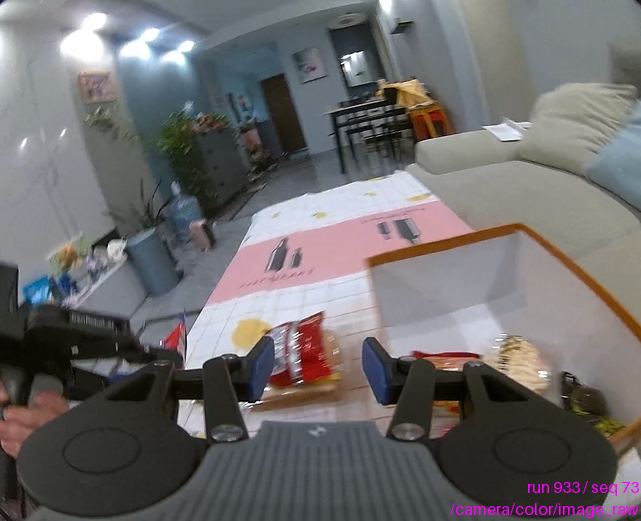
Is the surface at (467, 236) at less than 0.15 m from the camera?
No.
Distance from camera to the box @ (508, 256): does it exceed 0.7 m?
No.
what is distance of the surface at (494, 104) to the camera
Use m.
2.15 m.
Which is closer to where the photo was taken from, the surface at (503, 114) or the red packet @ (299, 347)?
The red packet @ (299, 347).
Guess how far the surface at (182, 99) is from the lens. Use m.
3.21 m.
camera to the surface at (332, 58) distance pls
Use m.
4.35 m.
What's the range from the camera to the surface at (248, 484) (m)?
0.04 m.
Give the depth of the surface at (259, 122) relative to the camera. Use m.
5.21 m.
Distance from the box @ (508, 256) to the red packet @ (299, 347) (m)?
0.29 m.
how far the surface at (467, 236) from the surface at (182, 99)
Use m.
3.97 m.
